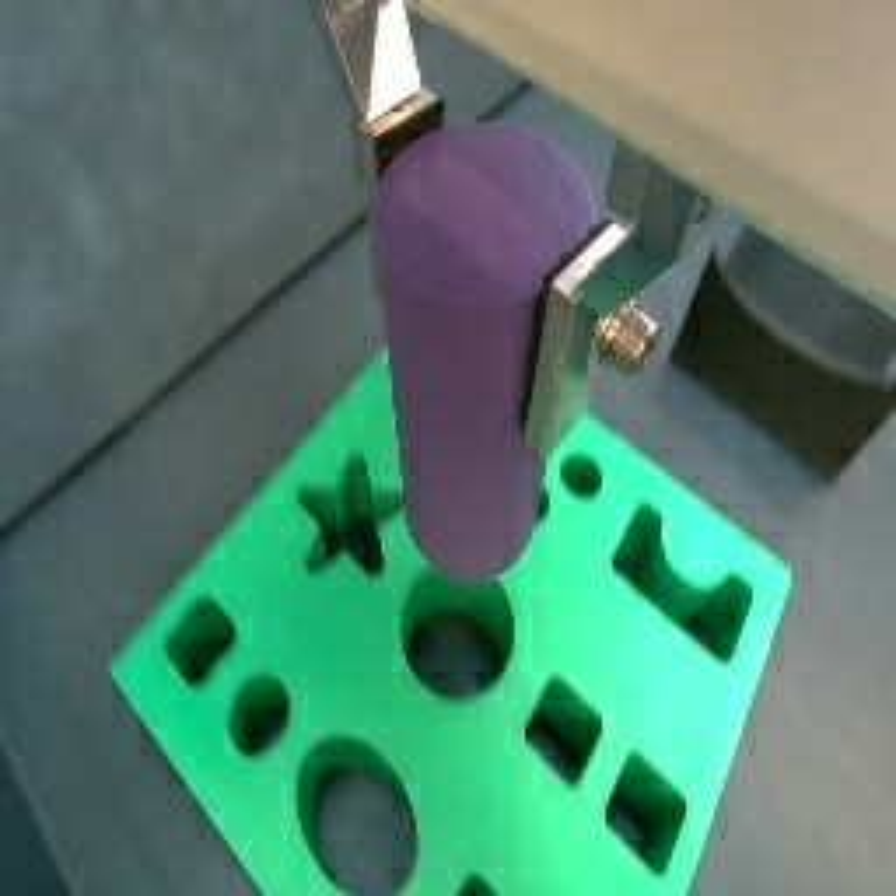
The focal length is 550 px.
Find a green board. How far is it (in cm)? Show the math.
Location: (631, 635)
Endpoints: (188, 576), (732, 757)
Span in pixels = √((732 − 188)² + (757 − 576)²) = 573 px
Actual span ≈ 24.7 cm
Distance from the camera = focal length × actual span ÷ span in pixels = 550 × 24.7 ÷ 573 = 23.7 cm
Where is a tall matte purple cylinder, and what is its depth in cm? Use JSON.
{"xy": [470, 222], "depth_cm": 11.8}
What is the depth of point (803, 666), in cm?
29.2
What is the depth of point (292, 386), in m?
0.368
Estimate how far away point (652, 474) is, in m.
0.285
